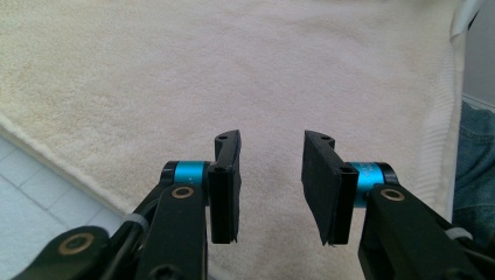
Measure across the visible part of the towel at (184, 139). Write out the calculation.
Actual span ≈ 29.3 cm
Opposite edges: (15, 139), (454, 139)
Span in the image = 454 − 15 = 439 px
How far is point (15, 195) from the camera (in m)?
0.136
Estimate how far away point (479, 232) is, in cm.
20.9
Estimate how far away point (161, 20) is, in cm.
23.9
